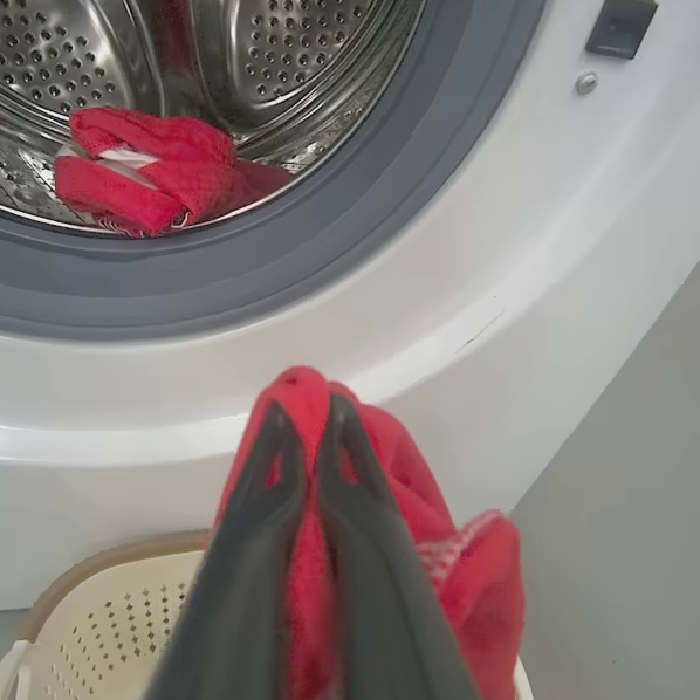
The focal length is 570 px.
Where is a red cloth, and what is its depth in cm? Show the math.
Pixel: (207, 183)
Edge pixels: (165, 231), (180, 117)
Apparent size = sqrt((180 - 165)**2 + (231 - 117)**2) = 115 px
Physical size ~ 6.4 cm
Depth = focal length * physical size / apparent size = 570 * 6.4 / 115 = 31.7 cm
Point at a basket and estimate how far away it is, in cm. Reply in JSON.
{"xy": [77, 663], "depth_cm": 38.3}
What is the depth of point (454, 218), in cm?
26.3
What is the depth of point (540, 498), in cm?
63.2
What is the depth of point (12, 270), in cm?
26.7
